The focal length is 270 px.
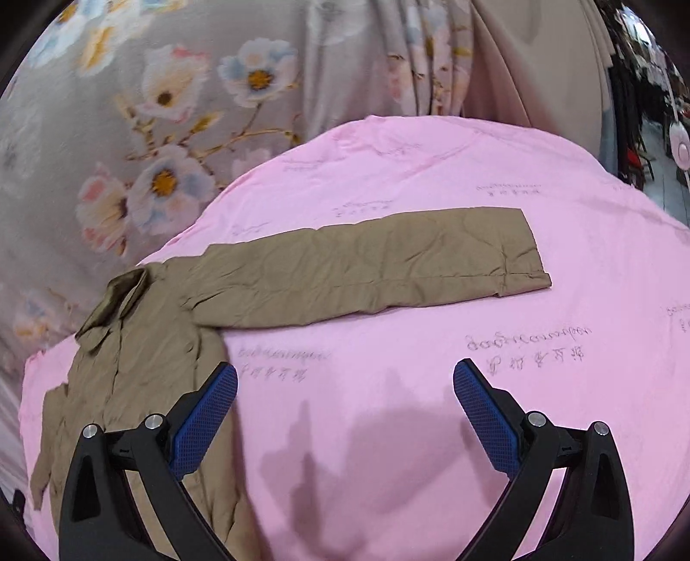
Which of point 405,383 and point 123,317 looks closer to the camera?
point 405,383

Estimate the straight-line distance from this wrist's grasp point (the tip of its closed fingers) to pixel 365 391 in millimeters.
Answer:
66

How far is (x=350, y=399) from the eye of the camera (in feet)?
0.597

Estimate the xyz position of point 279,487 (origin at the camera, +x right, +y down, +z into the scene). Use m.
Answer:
(-0.048, 0.138, 0.146)

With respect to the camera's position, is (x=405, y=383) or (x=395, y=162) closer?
(x=405, y=383)

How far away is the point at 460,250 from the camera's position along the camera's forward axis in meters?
0.235

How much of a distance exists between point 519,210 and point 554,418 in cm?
22.7

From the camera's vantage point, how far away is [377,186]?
1.328 ft

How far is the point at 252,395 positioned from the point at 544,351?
0.236 meters

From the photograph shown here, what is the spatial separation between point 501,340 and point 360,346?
111 mm

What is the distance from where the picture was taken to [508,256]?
0.210 metres

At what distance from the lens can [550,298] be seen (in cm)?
17.4

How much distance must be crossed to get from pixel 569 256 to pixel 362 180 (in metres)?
0.349

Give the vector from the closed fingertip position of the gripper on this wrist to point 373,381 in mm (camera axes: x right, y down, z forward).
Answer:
(18, 30, 58)

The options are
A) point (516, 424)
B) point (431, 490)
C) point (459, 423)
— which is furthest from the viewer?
point (459, 423)

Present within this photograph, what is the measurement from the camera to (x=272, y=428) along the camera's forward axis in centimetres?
18.3

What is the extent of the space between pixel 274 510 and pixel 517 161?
20.96 inches

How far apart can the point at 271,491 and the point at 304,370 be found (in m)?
0.103

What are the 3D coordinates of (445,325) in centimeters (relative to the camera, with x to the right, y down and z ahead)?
(7.7, 2.7, 19.8)

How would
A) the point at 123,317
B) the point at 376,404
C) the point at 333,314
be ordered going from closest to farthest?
the point at 376,404 < the point at 333,314 < the point at 123,317

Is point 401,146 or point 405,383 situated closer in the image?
point 405,383

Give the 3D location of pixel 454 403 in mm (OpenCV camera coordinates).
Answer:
(70, 74, 154)

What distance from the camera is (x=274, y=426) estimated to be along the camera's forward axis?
184 mm

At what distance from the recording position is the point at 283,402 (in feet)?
0.644

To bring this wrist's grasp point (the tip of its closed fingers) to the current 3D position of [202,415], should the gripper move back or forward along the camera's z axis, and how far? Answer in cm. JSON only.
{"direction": "back", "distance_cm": 5.4}

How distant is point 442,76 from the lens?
18.25 inches

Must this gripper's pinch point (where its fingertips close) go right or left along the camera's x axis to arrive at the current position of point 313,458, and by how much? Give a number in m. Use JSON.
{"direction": "left", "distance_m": 0.024}
